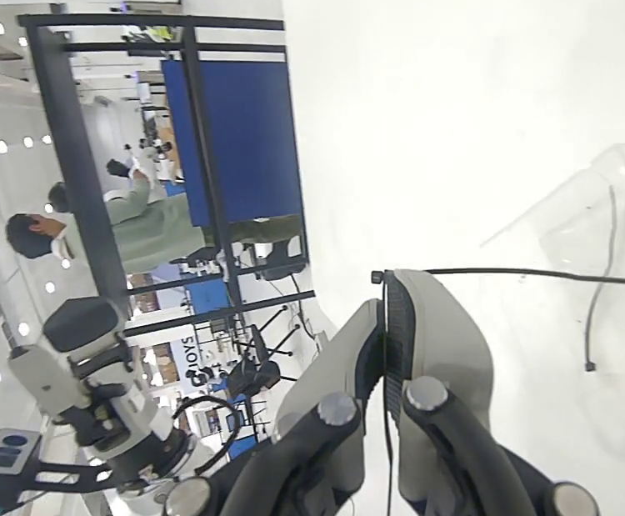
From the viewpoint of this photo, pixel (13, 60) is 598.4cm away.
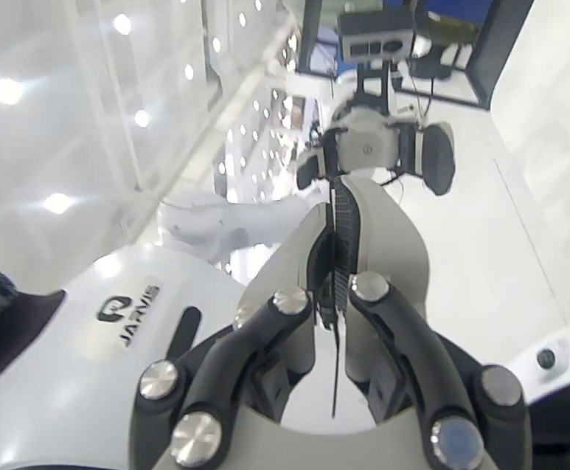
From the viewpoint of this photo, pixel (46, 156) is 375.1cm away.
